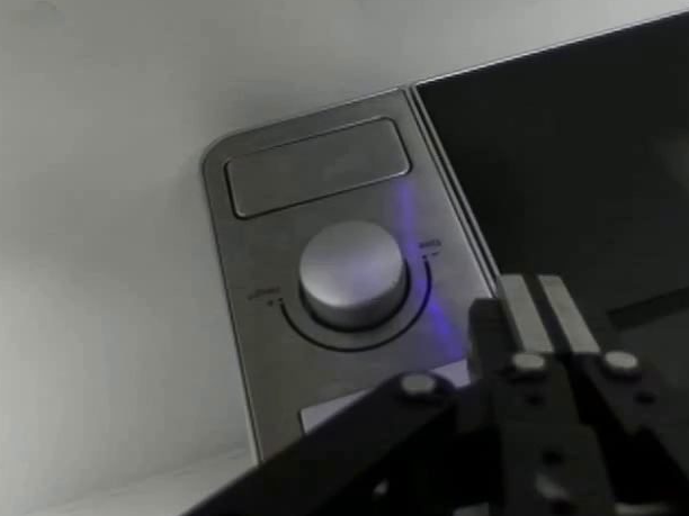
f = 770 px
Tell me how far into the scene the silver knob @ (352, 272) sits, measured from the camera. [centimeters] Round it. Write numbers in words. twenty-two centimetres
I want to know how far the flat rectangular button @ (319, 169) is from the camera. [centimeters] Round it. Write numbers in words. twenty-five centimetres
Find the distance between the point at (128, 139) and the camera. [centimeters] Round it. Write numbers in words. twenty-seven centimetres
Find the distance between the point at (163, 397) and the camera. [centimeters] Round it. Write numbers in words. forty-three centimetres
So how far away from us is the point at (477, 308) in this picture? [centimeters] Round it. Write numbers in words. sixteen centimetres
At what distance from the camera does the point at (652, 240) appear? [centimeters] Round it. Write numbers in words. twenty-two centimetres
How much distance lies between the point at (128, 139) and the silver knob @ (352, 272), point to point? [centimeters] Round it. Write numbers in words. eleven centimetres
